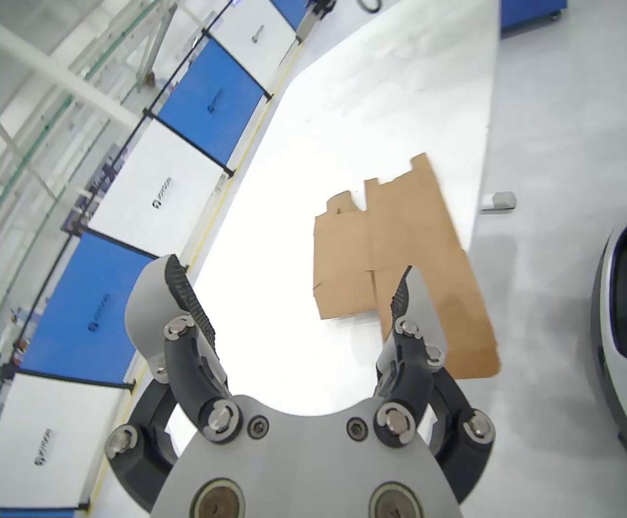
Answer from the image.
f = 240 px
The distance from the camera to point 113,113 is 2472 mm.
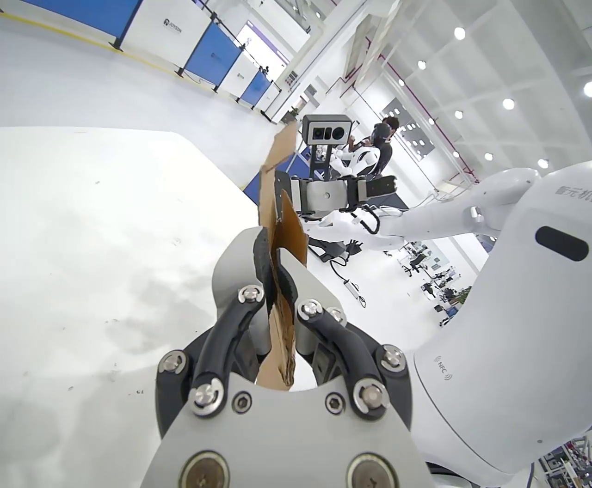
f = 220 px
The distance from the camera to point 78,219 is 312 mm.
